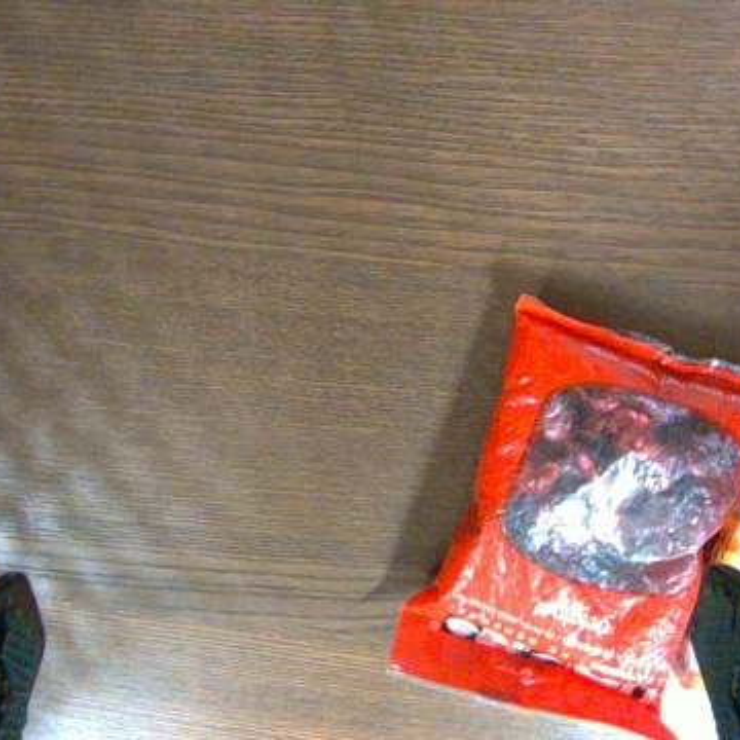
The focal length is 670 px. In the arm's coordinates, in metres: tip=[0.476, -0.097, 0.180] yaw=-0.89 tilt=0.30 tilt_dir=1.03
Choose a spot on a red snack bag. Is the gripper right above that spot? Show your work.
Red snack bag: at (638, 432)
Going straight down, the gripper lands at: (417, 374)
Offset right in the image ≈ 0.083 m
Offset up in the image ≈ -0.013 m
Image right, in the arm's axes = (cos(yaw), sin(yaw)) = (cos(-0.89), sin(-0.89)) = (0.629, -0.777)
Image up, in the arm's axes = (-sin(yaw), cos(yaw)) = (0.777, 0.629)
Move = offset right × image right + offset up × image up = 0.083 × (0.629, -0.777) + (-0.013) × (0.777, 0.629) = (0.042, -0.073) m
Target = tip + move = (0.476, -0.097) + (0.042, -0.073) = (0.518, -0.170) m
Length of the move = √(0.042² + (-0.073)²) = 0.084 m
Lined up (within 0.02 m)? 0.084 ≥ 0.02, so no
